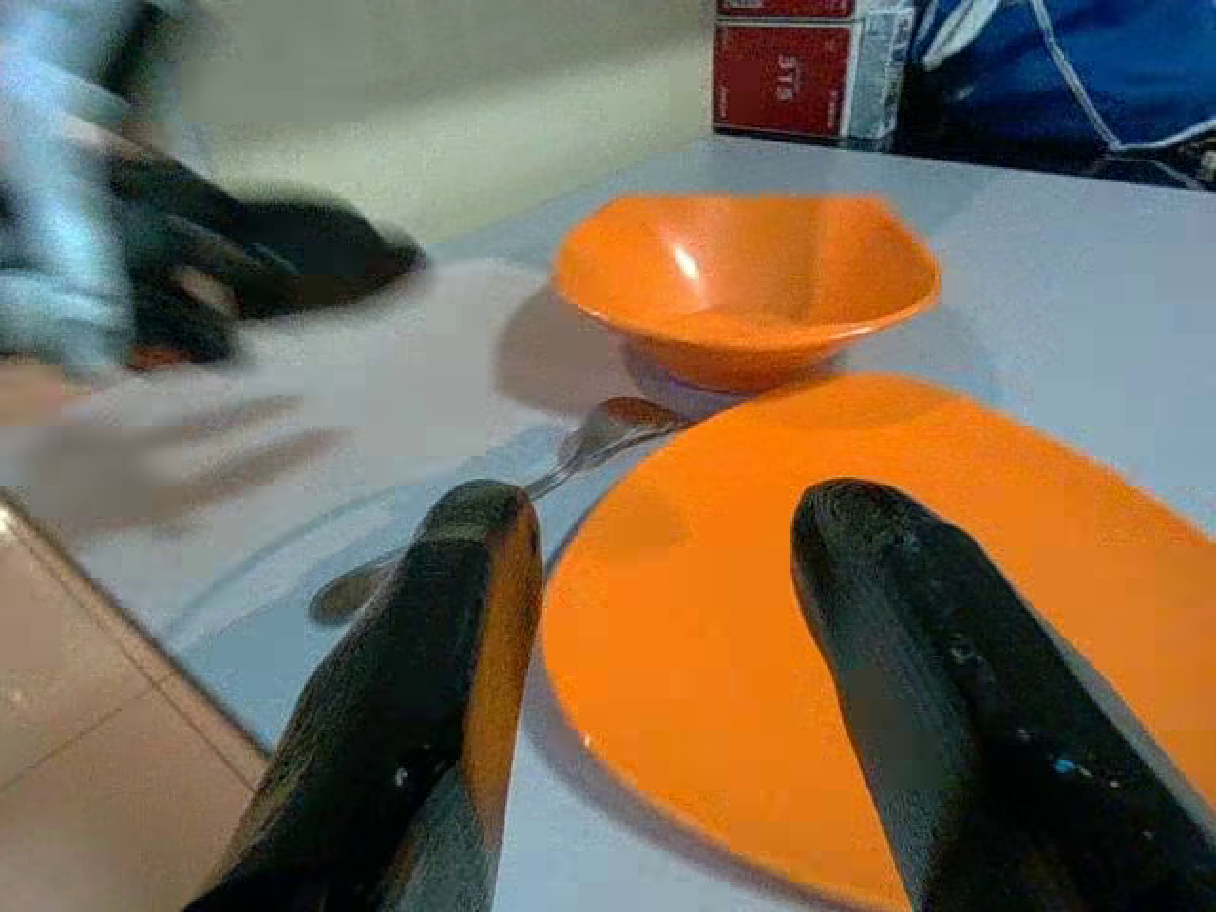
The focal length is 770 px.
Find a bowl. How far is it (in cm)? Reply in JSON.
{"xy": [747, 284], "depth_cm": 42.2}
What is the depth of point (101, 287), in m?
0.19
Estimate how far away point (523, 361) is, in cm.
39.5
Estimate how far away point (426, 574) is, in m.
0.07
